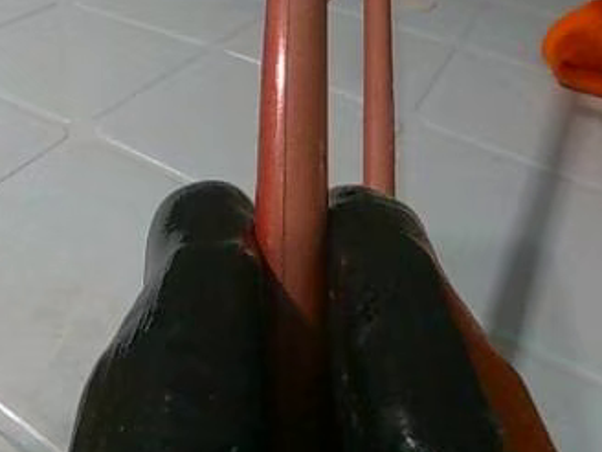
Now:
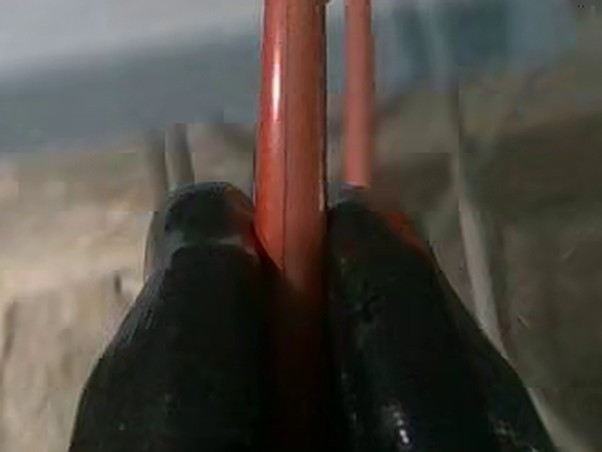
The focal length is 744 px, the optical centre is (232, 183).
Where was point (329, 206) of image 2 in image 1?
on the gripper
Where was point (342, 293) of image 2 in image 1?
on the gripper
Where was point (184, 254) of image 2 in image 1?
on the gripper
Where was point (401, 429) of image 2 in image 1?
on the gripper
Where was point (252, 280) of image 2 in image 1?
on the gripper
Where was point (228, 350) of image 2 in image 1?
on the gripper
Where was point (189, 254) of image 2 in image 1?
on the gripper
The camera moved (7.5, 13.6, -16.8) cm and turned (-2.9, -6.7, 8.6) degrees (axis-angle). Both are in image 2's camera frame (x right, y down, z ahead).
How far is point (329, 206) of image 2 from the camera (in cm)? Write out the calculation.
In image 1: it moves with the camera, so can't triangulate
Estimated depth ≈ 8.6 cm
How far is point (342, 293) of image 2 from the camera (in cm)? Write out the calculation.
In image 1: it moves with the camera, so can't triangulate
Estimated depth ≈ 7.2 cm
